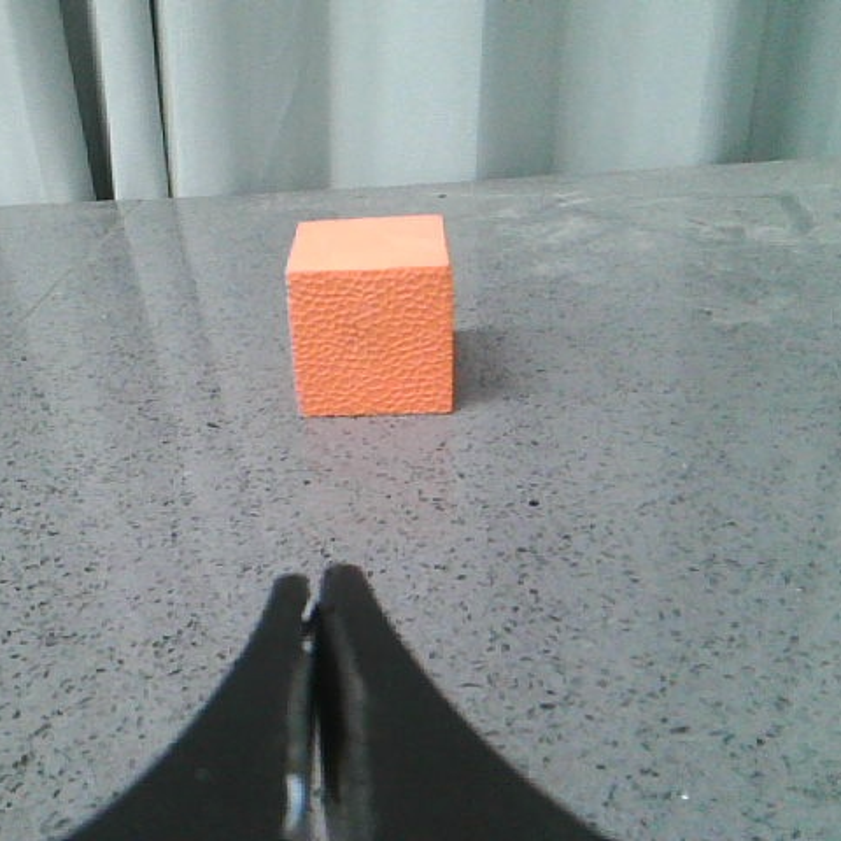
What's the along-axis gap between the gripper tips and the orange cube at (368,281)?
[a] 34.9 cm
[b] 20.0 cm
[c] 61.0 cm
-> [b] 20.0 cm
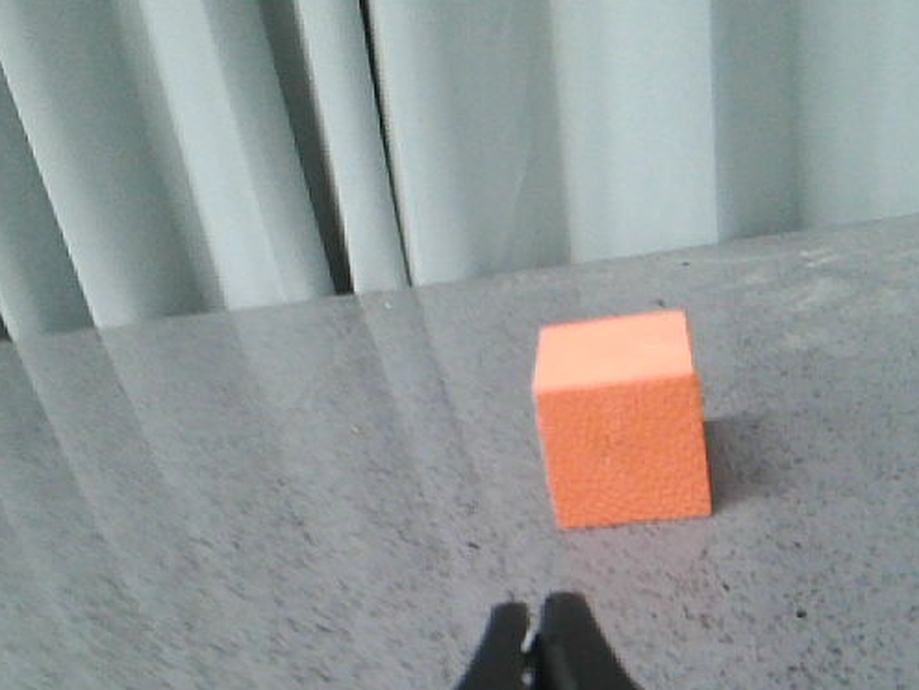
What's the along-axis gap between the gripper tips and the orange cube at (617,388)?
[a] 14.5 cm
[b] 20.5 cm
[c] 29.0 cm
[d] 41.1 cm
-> [b] 20.5 cm
